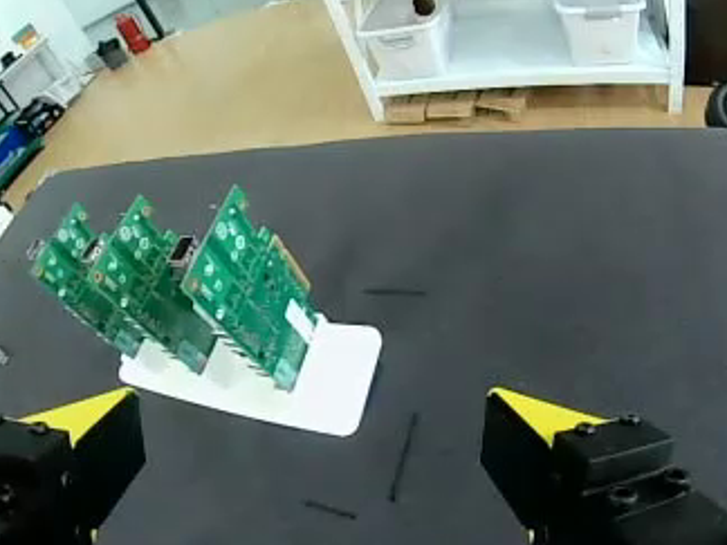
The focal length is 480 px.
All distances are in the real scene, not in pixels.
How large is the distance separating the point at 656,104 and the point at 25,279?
181.0 cm

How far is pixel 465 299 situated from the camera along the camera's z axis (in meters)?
0.323

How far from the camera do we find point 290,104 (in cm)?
210.8

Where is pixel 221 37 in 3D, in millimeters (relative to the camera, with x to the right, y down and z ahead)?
(-1061, -1771, 3140)

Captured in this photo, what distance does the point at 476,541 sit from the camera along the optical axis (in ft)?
0.733

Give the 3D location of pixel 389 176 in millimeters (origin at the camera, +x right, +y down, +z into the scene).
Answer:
(24, -88, 426)

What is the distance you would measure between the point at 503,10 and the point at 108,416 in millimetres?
2024

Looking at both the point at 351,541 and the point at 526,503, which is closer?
the point at 526,503

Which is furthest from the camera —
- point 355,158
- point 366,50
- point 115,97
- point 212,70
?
point 115,97

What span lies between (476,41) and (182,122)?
1646mm

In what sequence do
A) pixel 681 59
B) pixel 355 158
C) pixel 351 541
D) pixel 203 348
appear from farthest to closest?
pixel 681 59 > pixel 355 158 > pixel 203 348 > pixel 351 541

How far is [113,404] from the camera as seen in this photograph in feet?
0.295

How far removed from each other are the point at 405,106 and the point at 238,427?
1.603m

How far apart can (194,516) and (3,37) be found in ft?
15.883

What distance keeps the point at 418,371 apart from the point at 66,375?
350mm

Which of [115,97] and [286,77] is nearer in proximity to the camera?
[286,77]

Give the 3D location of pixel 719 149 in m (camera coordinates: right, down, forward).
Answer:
(0.309, -0.096, 0.313)

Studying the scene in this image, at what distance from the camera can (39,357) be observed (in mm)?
434

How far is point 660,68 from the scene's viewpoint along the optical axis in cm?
121.4

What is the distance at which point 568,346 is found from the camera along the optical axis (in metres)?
0.275

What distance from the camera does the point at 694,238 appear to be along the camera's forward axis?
281 mm

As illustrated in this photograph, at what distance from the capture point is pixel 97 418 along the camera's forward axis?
8.3cm

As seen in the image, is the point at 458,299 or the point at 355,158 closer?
the point at 458,299
